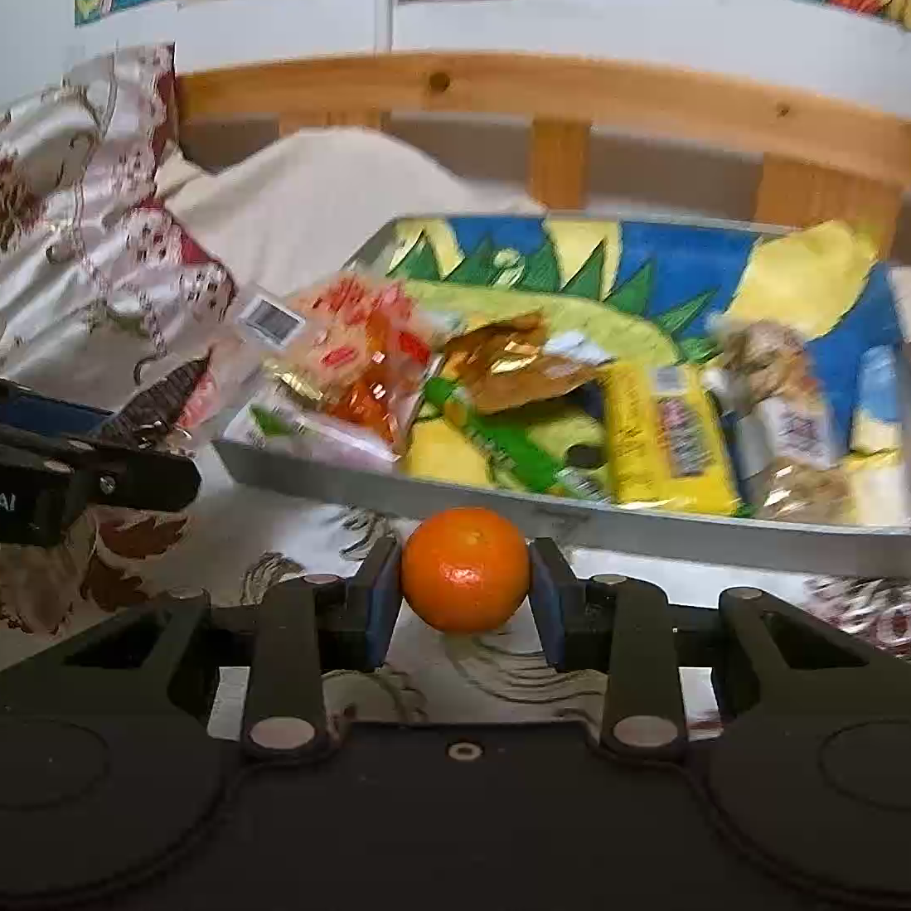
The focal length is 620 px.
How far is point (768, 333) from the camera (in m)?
0.292
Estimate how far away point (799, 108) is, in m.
0.373
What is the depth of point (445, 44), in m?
0.517
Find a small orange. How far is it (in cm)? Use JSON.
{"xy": [465, 560], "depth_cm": 12.9}
